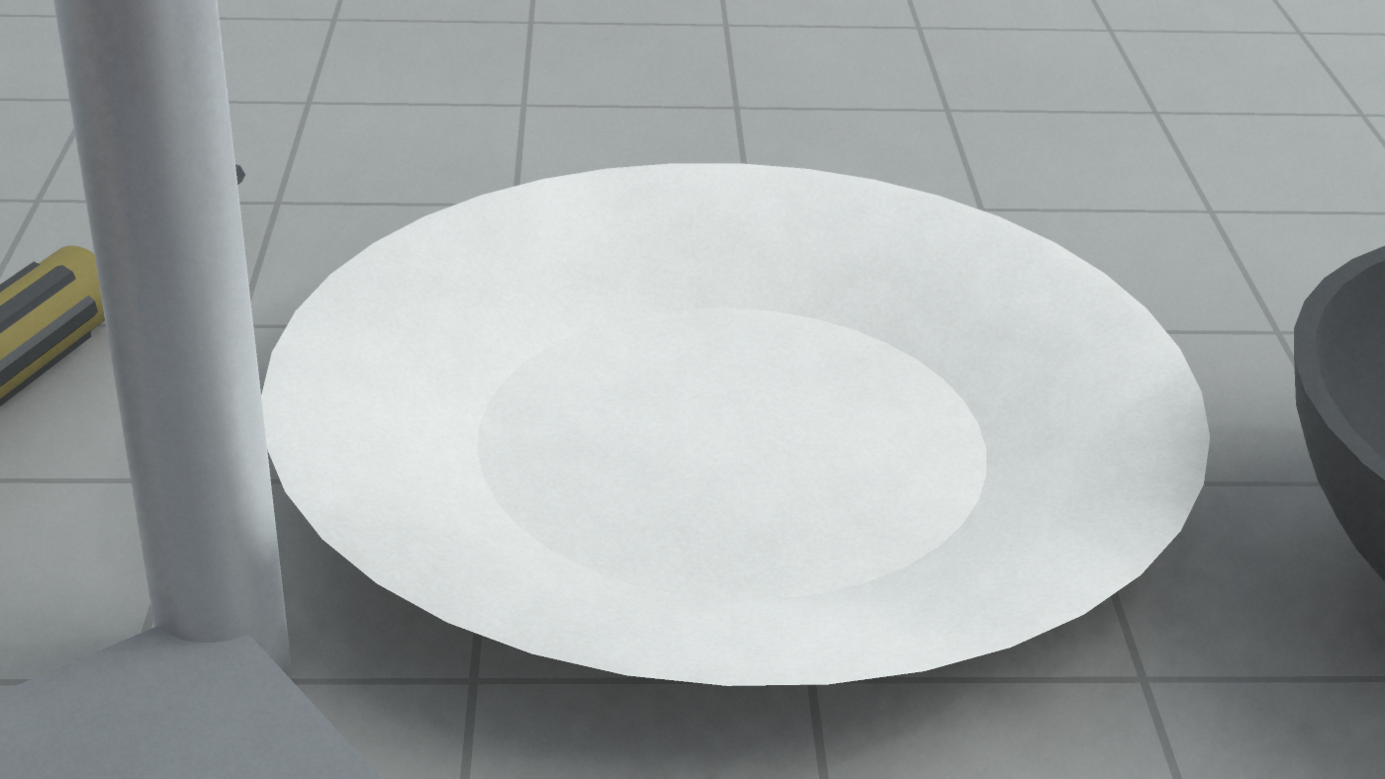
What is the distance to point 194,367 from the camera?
22.4 cm

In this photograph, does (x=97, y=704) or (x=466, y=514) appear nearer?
(x=97, y=704)

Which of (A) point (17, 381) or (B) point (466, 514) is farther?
(A) point (17, 381)

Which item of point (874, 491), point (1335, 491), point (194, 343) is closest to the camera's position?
point (194, 343)

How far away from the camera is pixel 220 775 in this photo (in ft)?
0.743

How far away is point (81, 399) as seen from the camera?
0.312 m

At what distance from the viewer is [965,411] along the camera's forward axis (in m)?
0.310

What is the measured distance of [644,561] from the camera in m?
0.275

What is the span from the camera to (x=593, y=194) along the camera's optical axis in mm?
345

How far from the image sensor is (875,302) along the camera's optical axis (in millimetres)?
332

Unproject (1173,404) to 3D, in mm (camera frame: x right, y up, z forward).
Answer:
(73, -2, 292)

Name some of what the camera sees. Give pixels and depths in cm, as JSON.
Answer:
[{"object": "plate", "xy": [735, 424], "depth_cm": 30.5}]

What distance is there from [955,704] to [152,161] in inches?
4.93

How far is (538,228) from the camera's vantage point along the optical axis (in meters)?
0.337

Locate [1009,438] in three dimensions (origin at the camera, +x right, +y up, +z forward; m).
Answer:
(0.049, -0.008, 0.300)

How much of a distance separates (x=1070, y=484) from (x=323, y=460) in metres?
0.109

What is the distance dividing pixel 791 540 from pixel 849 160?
13.4 centimetres

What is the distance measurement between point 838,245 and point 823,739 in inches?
4.49
